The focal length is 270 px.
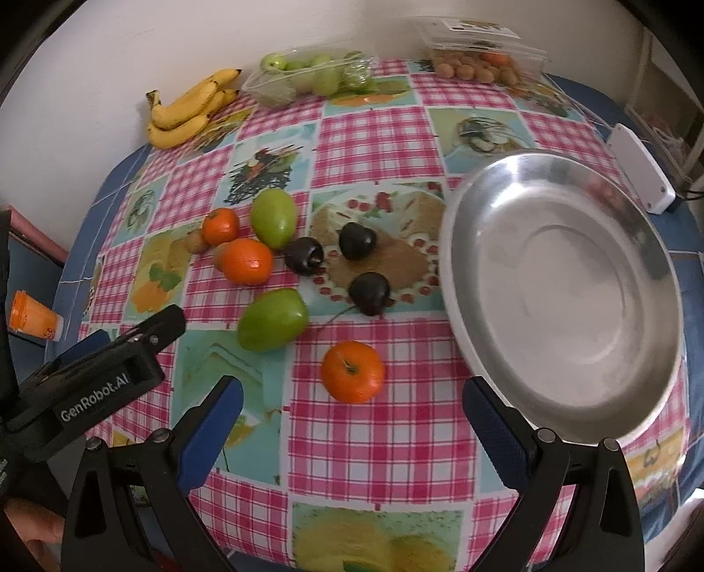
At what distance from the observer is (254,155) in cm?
27.5

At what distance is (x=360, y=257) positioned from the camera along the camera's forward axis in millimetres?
187

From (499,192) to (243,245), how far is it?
0.659 ft

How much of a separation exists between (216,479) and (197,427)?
0.482ft

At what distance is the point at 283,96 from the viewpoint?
0.920 feet

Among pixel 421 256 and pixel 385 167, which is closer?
pixel 421 256

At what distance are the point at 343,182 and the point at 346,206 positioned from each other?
2.9 centimetres

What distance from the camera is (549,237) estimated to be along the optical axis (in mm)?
169

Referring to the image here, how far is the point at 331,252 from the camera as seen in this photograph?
20.5 centimetres

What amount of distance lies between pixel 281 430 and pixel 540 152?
0.296 metres

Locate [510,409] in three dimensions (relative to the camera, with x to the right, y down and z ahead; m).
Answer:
(0.054, 0.036, 0.075)

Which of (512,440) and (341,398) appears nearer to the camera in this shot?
(512,440)

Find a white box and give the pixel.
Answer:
(640, 181)

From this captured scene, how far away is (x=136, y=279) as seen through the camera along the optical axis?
0.846 ft

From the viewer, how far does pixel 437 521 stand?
0.121 meters

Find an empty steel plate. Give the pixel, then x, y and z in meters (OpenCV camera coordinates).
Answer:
(568, 286), at (0.163, -0.012, 0.154)

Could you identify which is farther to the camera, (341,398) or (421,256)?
(421,256)

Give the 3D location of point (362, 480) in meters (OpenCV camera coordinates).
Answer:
(0.007, 0.113, 0.144)

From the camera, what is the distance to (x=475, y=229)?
17.6 cm
